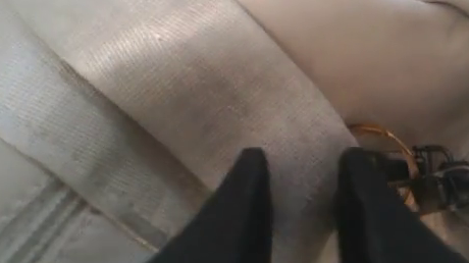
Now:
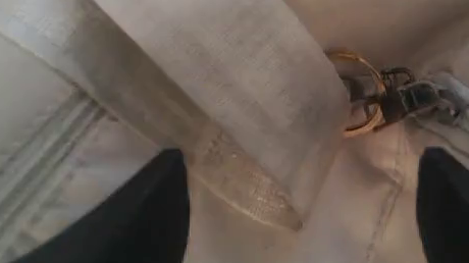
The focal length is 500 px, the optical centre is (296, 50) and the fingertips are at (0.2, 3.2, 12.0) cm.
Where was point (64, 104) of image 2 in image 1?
[36, 198]
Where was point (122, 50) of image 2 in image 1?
[110, 130]
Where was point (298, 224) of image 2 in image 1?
out of view
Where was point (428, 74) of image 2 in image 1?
out of view
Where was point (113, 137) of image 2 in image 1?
[95, 234]
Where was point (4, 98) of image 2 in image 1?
out of view
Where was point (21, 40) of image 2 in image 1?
out of view
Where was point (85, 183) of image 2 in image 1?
out of view
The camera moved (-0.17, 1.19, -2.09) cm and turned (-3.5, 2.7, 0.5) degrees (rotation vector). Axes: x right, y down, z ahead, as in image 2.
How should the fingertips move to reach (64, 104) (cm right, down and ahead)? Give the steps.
Match in image 1: (36, 198)
Lens distortion: small
Corrected for the turn = (36, 198) rotated by (3.5, -2.7, -0.5) degrees = (11, 171)
Disparity in y = 171 - 104 = 67 px
Pixels from centre = 171 - 50 = 121 px
Depth = (focal length · move down - pixels from centre · move ahead) / disparity = (500 · 1.19 - 121 · (-2.09)) / 67 = (595 - (-252.89)) / 67 = 847.89 / 67 = 12.7 cm
Right of the camera = (x - centre x) · depth / focal length = (64 - 296) · 12.7 / 500 = -5.9 cm
Down from the camera = (y - centre y) · depth / focal length = (104 - 50) · 12.7 / 500 = 1.4 cm
From the fingertips = (right, down, depth) - fingertips = (-5.9, 1.4, 12.7) - (0.2, 3.2, 12.0) = (-6.1, -1.8, 0.7) cm
Between the fingers? no
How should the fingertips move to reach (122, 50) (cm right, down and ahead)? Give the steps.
Match in image 1: (110, 130)
Lens distortion: small
Corrected for the turn = (110, 130) rotated by (3.5, -2.7, -0.5) degrees = (85, 102)
Disparity in y = 102 - 50 = 52 px
Pixels from centre = 102 - 50 = 52 px
Depth = (focal length · move down - pixels from centre · move ahead) / disparity = (500 · 1.19 - 52 · (-2.09)) / 52 = (595 - (-108.68)) / 52 = 703.68 / 52 = 13.5 cm
Right of the camera = (x - centre x) · depth / focal length = (122 - 296) · 13.5 / 500 = -4.7 cm
Down from the camera = (y - centre y) · depth / focal length = (50 - 50) · 13.5 / 500 = 0.0 cm
From the fingertips = (right, down, depth) - fingertips = (-4.7, 0.0, 13.5) - (0.2, 3.2, 12.0) = (-4.9, -3.2, 1.5) cm
Between the fingers? no
